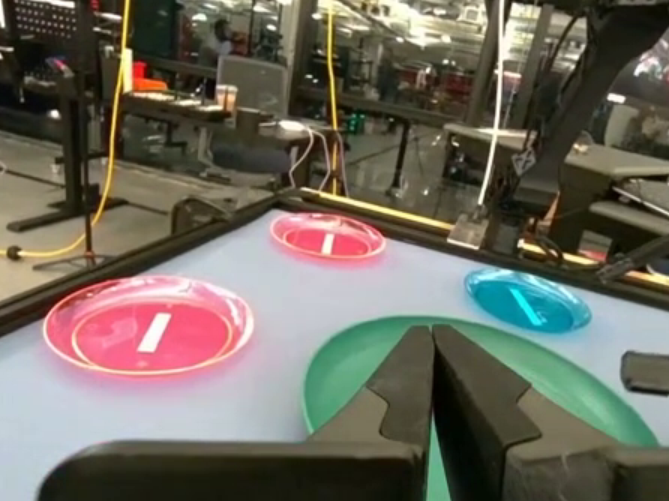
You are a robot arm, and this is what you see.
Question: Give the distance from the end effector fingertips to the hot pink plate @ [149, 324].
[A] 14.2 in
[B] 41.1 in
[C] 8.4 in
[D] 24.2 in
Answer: [A] 14.2 in

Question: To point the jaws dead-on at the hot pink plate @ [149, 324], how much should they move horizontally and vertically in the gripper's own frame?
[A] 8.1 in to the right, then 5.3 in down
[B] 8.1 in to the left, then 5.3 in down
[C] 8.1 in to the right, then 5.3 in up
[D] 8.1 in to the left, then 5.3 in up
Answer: [B] 8.1 in to the left, then 5.3 in down

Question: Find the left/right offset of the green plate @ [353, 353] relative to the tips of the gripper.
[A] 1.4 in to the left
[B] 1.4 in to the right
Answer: [A] 1.4 in to the left

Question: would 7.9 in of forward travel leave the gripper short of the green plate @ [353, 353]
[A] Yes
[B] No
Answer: [A] Yes

